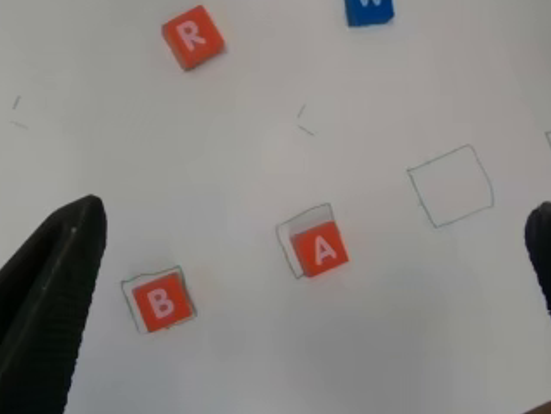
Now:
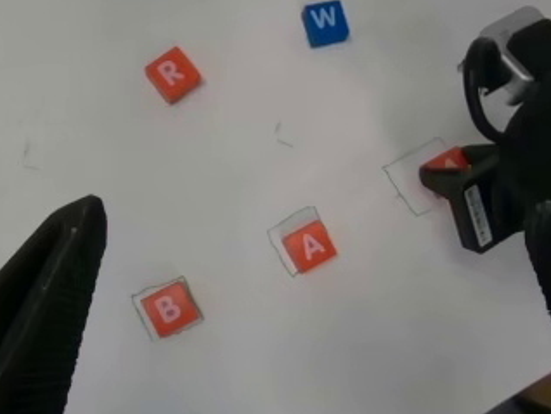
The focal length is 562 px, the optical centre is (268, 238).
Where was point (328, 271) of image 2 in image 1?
[336, 277]
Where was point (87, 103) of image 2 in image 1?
[91, 56]
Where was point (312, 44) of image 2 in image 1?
[351, 22]
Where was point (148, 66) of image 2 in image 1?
[165, 25]
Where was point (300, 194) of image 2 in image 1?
[316, 190]
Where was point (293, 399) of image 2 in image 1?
[282, 408]
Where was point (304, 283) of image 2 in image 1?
[308, 286]
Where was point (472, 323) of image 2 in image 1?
[474, 346]
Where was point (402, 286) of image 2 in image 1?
[410, 301]
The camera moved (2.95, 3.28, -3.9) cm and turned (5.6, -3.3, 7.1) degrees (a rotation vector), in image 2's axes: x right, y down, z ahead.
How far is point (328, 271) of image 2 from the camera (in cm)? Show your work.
Match in image 1: (336, 277)
Lens distortion: small
With the camera's turn undone = (336, 277) rotated by (-5.6, 3.3, -7.1) degrees = (378, 322)
Shift in y = 322 − 271 = 51 px
Pixels from centre = 322 − 238 = 84 px
Depth = (focal length × move down − pixels from centre × move ahead) ÷ shift = (562 × 3.28 − 84 × (-3.9)) ÷ 51 = (1843.36 − (-327.6)) ÷ 51 = 2170.96 ÷ 51 = 42.6 cm
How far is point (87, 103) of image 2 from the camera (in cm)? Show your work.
Match in image 1: (91, 56)
Lens distortion: small
With the camera's turn undone = (91, 56) rotated by (-5.6, 3.3, -7.1) degrees = (113, 138)
Shift in y = 138 − 103 = 35 px
Pixels from centre = 138 − 238 = -100 px
Depth = (focal length × move down − pixels from centre × move ahead) ÷ shift = (562 × 3.28 − (-100) × (-3.9)) ÷ 35 = (1843.36 − 390) ÷ 35 = 1453.36 ÷ 35 = 41.5 cm
